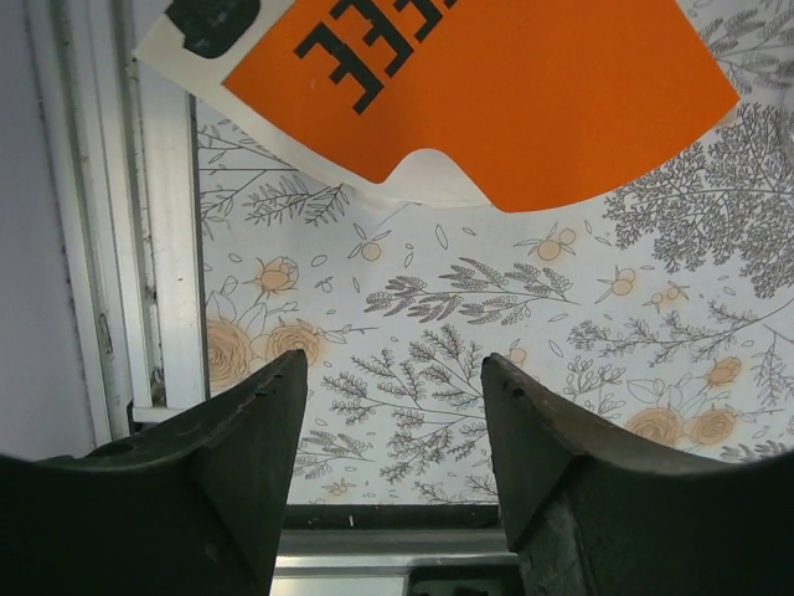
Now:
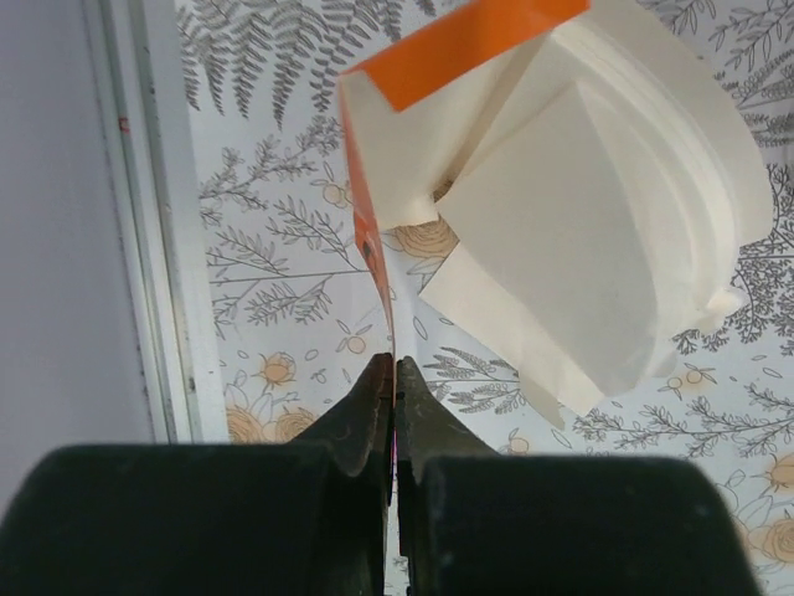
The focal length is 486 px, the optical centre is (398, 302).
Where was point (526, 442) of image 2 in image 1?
[524, 352]
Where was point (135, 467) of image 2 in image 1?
on the gripper
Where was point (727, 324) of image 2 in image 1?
[707, 248]
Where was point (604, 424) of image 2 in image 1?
[594, 334]
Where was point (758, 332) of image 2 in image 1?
[727, 255]
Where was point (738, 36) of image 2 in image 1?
out of view
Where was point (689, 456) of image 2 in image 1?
[654, 362]
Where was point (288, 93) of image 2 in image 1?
out of view
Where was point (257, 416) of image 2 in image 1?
[246, 329]
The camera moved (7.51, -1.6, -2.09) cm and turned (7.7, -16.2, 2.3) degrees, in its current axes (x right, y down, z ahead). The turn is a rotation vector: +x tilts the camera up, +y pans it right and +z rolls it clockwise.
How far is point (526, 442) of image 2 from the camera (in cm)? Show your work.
In image 1: (524, 352)
Lens distortion: small
Corrected for the turn = (524, 352) rotated by (-7.7, 16.2, -2.3) degrees = (696, 422)
Disparity in x = 696 - 526 = 170 px
Pixels from centre = 696 - 398 = 298 px
Depth = (focal length · move right - pixels from centre · move ahead) / disparity = (486 · 7.51 - 298 · (-2.09)) / 170 = (3649.86 - (-622.82)) / 170 = 4272.68 / 170 = 25.1 cm
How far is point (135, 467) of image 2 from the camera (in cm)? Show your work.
In image 1: it moves with the camera, so can't triangulate
Depth ≈ 3.2 cm
